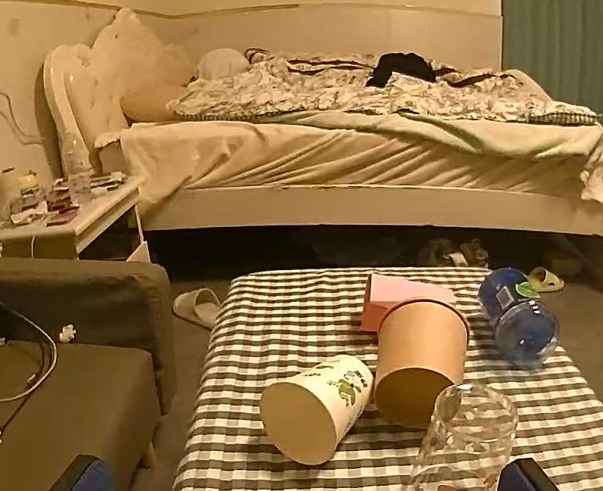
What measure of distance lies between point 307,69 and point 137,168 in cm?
106.5

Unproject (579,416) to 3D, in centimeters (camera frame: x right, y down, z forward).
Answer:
(26.6, 15.1, 36.2)

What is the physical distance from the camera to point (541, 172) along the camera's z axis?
4.792 ft

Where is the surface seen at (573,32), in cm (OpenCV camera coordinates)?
(183.3, -156.9, 258.8)

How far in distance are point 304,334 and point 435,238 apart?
1.414m

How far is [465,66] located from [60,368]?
9.327 ft

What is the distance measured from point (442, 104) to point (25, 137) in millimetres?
1439

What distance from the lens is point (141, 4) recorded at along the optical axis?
7.278 ft

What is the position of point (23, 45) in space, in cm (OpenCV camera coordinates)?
(-91.9, -72.0, 126.5)

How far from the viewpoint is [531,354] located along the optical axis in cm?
43.8

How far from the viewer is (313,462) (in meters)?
0.328

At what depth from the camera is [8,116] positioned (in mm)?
1233

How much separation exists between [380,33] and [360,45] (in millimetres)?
146

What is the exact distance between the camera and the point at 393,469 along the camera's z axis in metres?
0.329

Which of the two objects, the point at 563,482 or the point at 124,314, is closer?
the point at 563,482

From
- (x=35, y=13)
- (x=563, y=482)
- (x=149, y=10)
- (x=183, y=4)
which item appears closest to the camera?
(x=563, y=482)

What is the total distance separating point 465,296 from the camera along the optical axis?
0.576m

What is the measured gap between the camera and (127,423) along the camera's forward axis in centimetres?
72.5

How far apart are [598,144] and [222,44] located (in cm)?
223.8

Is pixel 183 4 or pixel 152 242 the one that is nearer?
pixel 152 242

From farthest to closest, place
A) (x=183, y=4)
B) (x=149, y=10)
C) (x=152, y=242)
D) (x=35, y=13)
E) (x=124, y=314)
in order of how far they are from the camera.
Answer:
1. (x=183, y=4)
2. (x=149, y=10)
3. (x=152, y=242)
4. (x=35, y=13)
5. (x=124, y=314)

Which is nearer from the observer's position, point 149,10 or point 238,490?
point 238,490

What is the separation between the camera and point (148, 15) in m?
2.309
